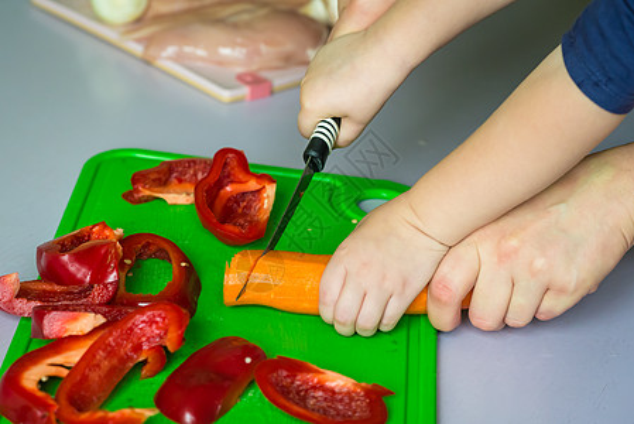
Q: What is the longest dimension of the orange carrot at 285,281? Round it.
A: 17 cm
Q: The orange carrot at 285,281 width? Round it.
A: 4 cm
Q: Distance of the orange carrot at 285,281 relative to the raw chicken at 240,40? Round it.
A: 34 cm
